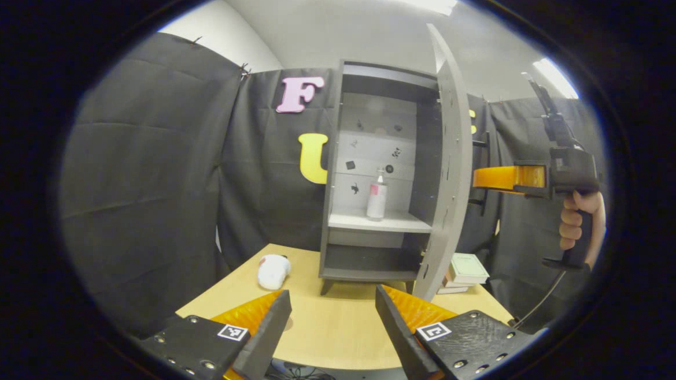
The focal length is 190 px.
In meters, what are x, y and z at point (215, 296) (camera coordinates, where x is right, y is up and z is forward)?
(-0.458, -0.448, 0.466)

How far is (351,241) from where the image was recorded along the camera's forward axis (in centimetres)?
84.1

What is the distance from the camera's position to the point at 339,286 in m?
0.69

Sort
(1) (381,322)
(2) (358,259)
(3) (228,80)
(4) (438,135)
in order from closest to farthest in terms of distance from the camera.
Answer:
1. (1) (381,322)
2. (4) (438,135)
3. (2) (358,259)
4. (3) (228,80)

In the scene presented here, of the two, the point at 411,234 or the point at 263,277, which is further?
the point at 411,234

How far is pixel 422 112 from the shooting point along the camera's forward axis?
0.71 meters

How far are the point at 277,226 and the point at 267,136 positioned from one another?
1.997ft

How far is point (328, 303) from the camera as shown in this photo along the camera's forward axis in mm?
565

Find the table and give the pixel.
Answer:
(333, 339)

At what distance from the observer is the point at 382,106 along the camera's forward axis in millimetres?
792

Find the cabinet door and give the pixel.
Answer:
(452,160)

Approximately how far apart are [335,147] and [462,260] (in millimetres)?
782

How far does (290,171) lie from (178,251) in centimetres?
82.3

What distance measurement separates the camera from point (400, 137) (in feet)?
2.63

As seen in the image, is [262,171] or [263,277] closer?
[263,277]

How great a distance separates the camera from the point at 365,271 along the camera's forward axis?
0.61 m

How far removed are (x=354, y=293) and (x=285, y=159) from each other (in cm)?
84.7

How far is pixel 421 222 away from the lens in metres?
0.64

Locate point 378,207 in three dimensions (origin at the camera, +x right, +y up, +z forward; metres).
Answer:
(0.140, -0.066, 0.623)
